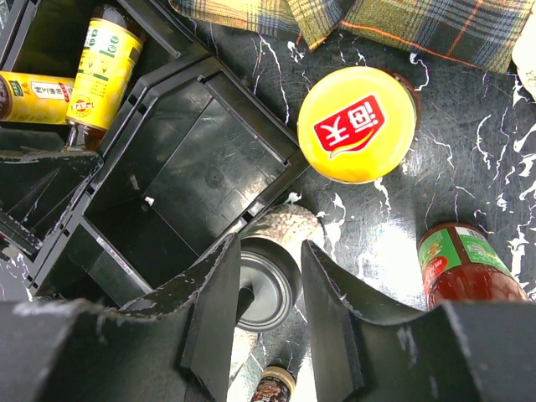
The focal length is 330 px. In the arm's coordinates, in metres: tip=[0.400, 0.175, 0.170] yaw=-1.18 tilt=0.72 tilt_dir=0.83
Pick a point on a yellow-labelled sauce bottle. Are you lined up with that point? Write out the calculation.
Yellow-labelled sauce bottle: at (115, 38)
Spot straight below the gripper: (330, 188)
Offset right in the image ≈ -0.173 m
Offset up in the image ≈ 0.128 m
Image right, in the arm's axes = (cos(yaw), sin(yaw)) = (cos(-1.18), sin(-1.18)) = (0.381, -0.925)
Image up, in the arm's axes = (-sin(yaw), cos(yaw)) = (0.925, 0.381)
Move = offset right × image right + offset up × image up = -0.173 × (0.381, -0.925) + 0.128 × (0.925, 0.381) = (0.052, 0.209) m
New position = tip + move = (0.400, 0.175) + (0.052, 0.209) = (0.452, 0.384) m
Length of the move = √(0.052² + 0.209²) = 0.215 m
Lined up (within 0.02 m)? 0.215 ≥ 0.02, so no
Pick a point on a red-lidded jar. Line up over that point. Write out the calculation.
Red-lidded jar: at (462, 268)
Spot straight below the gripper: (330, 188)
Offset right in the image ≈ 0.094 m
Offset up in the image ≈ -0.028 m
Image right, in the arm's axes = (cos(yaw), sin(yaw)) = (cos(-1.18), sin(-1.18)) = (0.381, -0.925)
Image up, in the arm's axes = (-sin(yaw), cos(yaw)) = (0.925, 0.381)
Move = offset right × image right + offset up × image up = 0.094 × (0.381, -0.925) + (-0.028) × (0.925, 0.381) = (0.010, -0.098) m
New position = tip + move = (0.400, 0.175) + (0.010, -0.098) = (0.410, 0.077) m
Length of the move = √(0.010² + (-0.098)²) = 0.099 m
Lined up to begin with (within 0.02 m)? 0.099 ≥ 0.02, so no
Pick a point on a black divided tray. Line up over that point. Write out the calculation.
Black divided tray: at (199, 158)
Spot straight below the gripper: (330, 188)
Offset right in the image ≈ -0.128 m
Offset up in the image ≈ 0.025 m
Image right, in the arm's axes = (cos(yaw), sin(yaw)) = (cos(-1.18), sin(-1.18)) = (0.381, -0.925)
Image up, in the arm's axes = (-sin(yaw), cos(yaw)) = (0.925, 0.381)
Move = offset right × image right + offset up × image up = -0.128 × (0.381, -0.925) + 0.025 × (0.925, 0.381) = (-0.026, 0.128) m
New position = tip + move = (0.400, 0.175) + (-0.026, 0.128) = (0.374, 0.303) m
Length of the move = √((-0.026)² + 0.128²) = 0.131 m
Lined up to begin with (within 0.02 m)? 0.131 ≥ 0.02, so no
